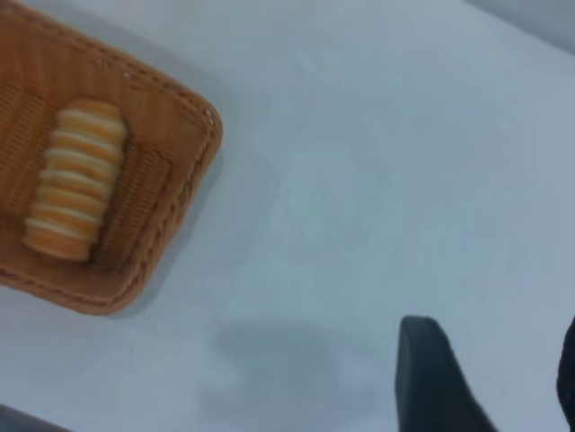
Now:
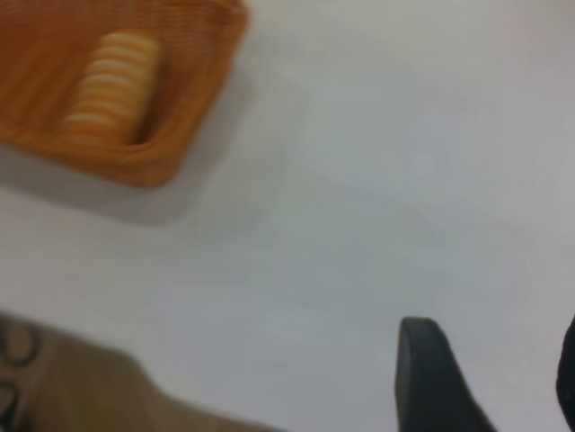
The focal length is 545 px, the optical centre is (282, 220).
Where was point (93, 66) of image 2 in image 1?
[56, 153]
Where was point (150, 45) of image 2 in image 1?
[113, 127]
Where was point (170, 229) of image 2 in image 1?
[127, 322]
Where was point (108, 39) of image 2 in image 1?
[70, 117]
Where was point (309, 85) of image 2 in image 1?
[276, 163]
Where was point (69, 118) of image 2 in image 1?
[30, 222]
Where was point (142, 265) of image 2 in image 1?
[100, 358]
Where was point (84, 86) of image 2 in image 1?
[45, 182]
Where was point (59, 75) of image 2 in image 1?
[16, 133]
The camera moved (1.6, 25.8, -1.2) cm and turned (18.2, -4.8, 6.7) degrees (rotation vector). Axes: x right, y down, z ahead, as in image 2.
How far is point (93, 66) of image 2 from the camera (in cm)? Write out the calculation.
In image 1: (56, 153)
Lens distortion: small
Corrected for the turn = (56, 153) rotated by (-18.2, 4.8, -6.7) degrees = (108, 351)
Shift in y = 351 − 66 = 285 px
Pixels from centre = 351 − 220 = 131 px
Depth = (focal length × move down − pixels from centre × move ahead) ÷ shift = (545 × 25.8 − 131 × (-1.2)) ÷ 285 = (14061 − (-157.2)) ÷ 285 = 14218.2 ÷ 285 = 49.9 cm
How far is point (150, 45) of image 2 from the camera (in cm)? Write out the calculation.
In image 1: (113, 127)
Lens distortion: small
Corrected for the turn = (113, 127) rotated by (-18.2, 4.8, -6.7) degrees = (162, 319)
Shift in y = 319 − 45 = 274 px
Pixels from centre = 319 − 220 = 99 px
Depth = (focal length × move down − pixels from centre × move ahead) ÷ shift = (545 × 25.8 − 99 × (-1.2)) ÷ 274 = (14061 − (-118.8)) ÷ 274 = 14179.8 ÷ 274 = 51.8 cm
